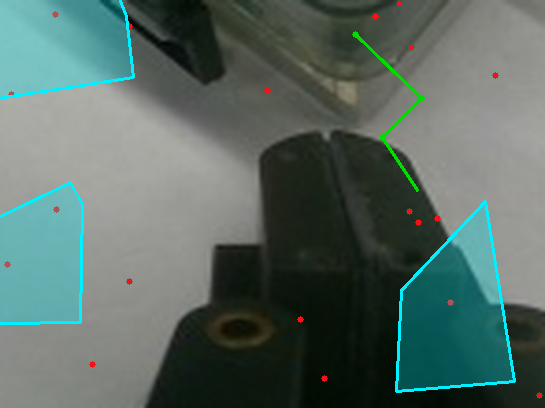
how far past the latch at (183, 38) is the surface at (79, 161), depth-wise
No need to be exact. 22 mm
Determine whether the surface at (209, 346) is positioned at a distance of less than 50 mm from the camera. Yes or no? No
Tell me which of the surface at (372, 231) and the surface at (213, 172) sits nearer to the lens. The surface at (372, 231)
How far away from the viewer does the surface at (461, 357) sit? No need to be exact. 72 mm
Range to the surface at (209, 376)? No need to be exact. 68 mm
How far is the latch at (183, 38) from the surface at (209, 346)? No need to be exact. 60 mm
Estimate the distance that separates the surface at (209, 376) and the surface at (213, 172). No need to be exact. 72 mm
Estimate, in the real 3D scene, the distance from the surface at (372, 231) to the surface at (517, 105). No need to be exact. 59 mm
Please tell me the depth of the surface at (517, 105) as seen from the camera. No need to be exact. 133 mm
